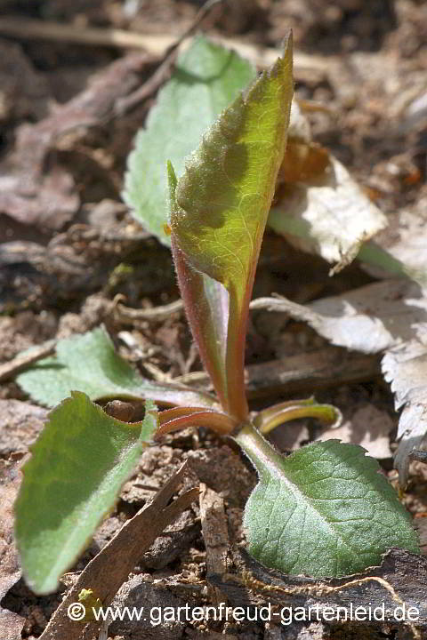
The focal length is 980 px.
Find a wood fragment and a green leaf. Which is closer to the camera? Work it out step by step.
Wood fragment: at (301, 372), depth ≈ 22.3 cm
Green leaf: at (235, 204), depth ≈ 17.8 cm
Depths: 17.8 < 22.3
Closer to the camera: green leaf
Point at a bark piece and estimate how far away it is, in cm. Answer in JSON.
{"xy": [214, 536], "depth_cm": 19.0}
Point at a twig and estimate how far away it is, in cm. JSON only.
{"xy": [120, 557], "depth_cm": 18.3}
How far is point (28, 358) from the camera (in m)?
0.224
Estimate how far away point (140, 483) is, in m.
0.201
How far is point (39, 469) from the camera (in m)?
0.167
